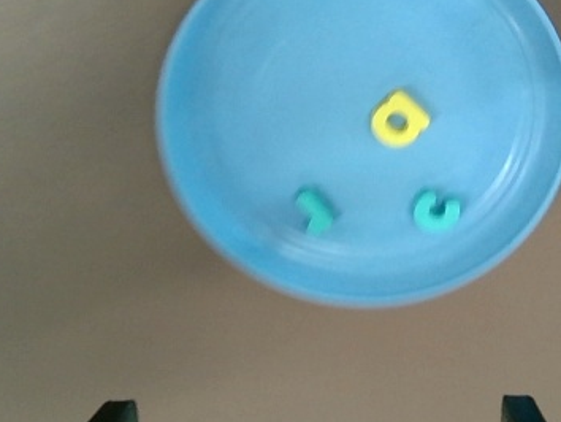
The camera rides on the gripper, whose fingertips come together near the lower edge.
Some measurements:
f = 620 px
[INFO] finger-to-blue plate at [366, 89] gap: 0.17 meters
